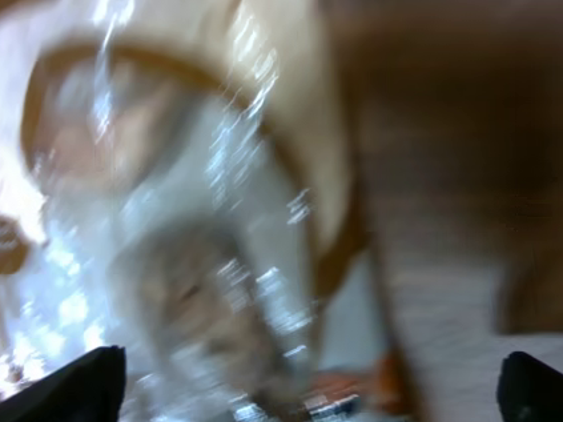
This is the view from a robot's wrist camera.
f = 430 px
When you look at this photo, can you tell me which of the two, the point at [531, 364] or the point at [63, 35], is positioned farther away from the camera that took it?

The point at [63, 35].

how far between the point at [475, 15] and the point at [141, 302]

12.6 cm.

Pick the farther one: the point at [233, 397] or the point at [272, 7].

The point at [233, 397].

What depth would a depth sensor at the camera report for the point at [141, 302]?

14.5 cm.

Please compute the straight-line distance between the point at [272, 7] and the point at [63, 35].

6.2 cm.

